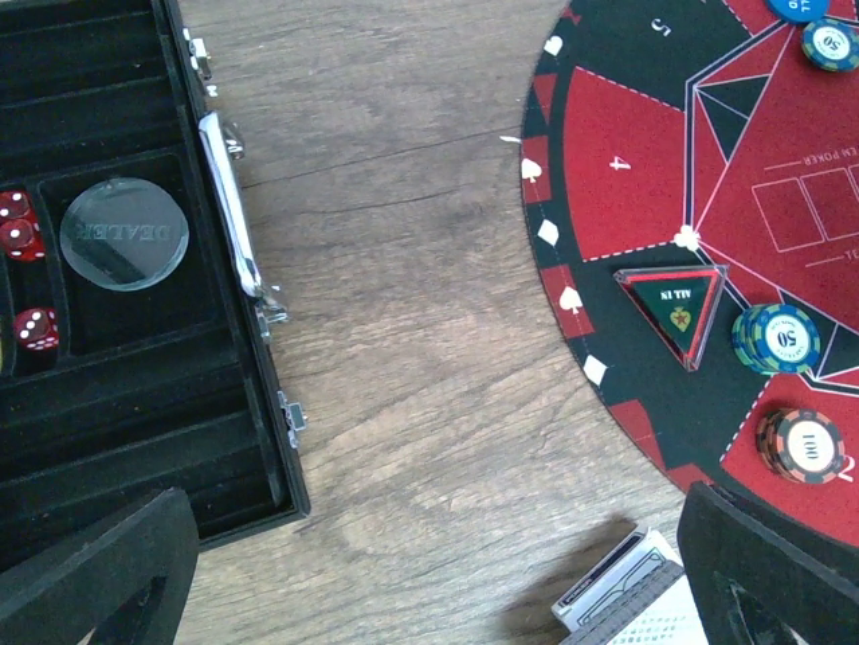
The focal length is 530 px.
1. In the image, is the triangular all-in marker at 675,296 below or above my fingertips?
Above
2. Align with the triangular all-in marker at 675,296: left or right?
Right
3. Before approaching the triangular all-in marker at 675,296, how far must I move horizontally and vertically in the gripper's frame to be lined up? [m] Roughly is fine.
Right by 0.14 m; down by 0.04 m
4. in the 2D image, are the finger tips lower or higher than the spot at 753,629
Higher
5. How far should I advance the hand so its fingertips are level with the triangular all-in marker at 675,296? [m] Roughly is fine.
~0.21 m
